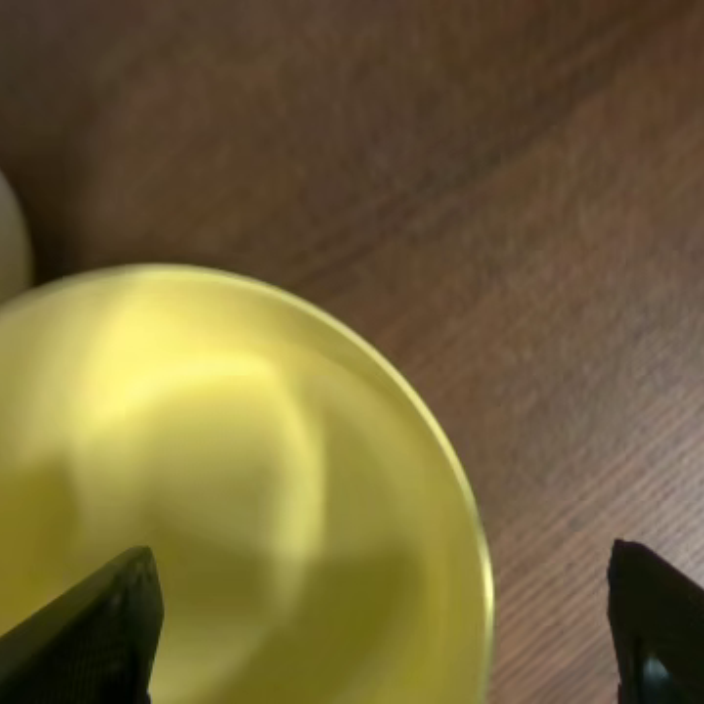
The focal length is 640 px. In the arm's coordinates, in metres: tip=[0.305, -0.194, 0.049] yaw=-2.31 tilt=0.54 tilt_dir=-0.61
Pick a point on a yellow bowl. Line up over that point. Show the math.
Yellow bowl: at (165, 413)
Going straight down, the gripper lands at: (389, 521)
Error right in the picture ≈ -0.057 m
Error up in the picture ≈ 0.025 m
Picture right, in the arm's axes = (cos(yaw), sin(yaw)) = (cos(-2.31), sin(-2.31)) = (-0.674, -0.739)
Picture up, in the arm's axes = (-sin(yaw), cos(yaw)) = (0.739, -0.674)
Move = error right × picture right + error up × picture up = -0.057 × (-0.674, -0.739) + 0.025 × (0.739, -0.674) = (0.057, 0.025) m
New position = tip + move = (0.305, -0.194) + (0.057, 0.025) = (0.362, -0.169) m
Distance to move = √(0.057² + 0.025²) = 0.062 m
Lined up to begin with (within 0.02 m)? 0.062 ≥ 0.02, so no
